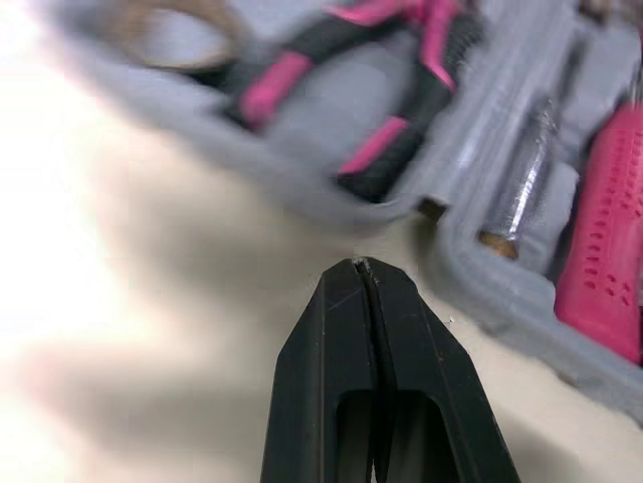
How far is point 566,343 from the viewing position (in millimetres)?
96

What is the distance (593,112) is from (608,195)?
46mm

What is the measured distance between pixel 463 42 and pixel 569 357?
0.369 feet

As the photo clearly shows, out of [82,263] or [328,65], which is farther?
[328,65]

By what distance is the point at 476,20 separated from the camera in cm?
15.4

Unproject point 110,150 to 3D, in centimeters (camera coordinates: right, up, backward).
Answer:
(-5.9, 2.5, -11.0)

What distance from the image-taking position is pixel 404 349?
0.207 feet

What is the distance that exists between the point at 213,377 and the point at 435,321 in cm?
5.3

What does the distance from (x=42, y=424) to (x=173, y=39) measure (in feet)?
0.366

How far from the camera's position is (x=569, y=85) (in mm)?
151

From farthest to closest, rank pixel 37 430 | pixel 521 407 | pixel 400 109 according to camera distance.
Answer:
pixel 400 109, pixel 521 407, pixel 37 430

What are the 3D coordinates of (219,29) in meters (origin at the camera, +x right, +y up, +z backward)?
(-0.034, 0.069, -0.130)

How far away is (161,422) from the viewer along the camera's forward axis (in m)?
0.085

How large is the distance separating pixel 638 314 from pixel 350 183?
0.086m

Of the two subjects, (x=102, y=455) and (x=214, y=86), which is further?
(x=214, y=86)

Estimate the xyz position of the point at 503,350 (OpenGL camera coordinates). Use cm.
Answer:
(4.9, -3.0, -10.6)

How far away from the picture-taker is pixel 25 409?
0.080 meters

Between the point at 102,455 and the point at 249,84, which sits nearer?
the point at 102,455

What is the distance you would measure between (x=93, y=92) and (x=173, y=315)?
0.238 feet

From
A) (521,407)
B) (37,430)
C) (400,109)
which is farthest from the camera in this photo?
(400,109)

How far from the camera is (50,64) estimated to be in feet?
0.382

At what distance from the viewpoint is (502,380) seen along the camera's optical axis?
0.103 m

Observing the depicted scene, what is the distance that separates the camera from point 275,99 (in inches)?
4.68
